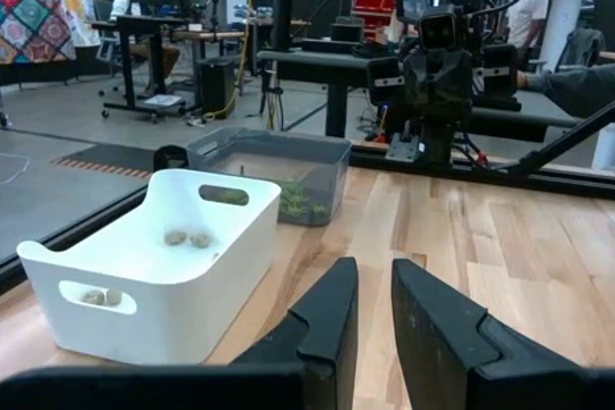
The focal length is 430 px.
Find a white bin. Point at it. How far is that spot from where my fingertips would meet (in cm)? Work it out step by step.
Where the fingertips would meet: at (376, 277), depth ≈ 11.0 cm
White bin: at (188, 285), depth ≈ 27.0 cm
Forward = object depth - fingertip depth = 27.0 - 11.0 = 16.0 cm
Right of the fingertips ≈ -10.4 cm
Down from the fingertips ≈ 3.3 cm
Straight-line distance = sqrt(forward^2 + right^2 + down^2) = sqrt(16.0^2 + (-10.4)^2 + 3.3^2) = 19.4 cm
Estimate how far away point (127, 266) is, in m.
0.408
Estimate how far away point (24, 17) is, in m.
4.981
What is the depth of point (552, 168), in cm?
75.8
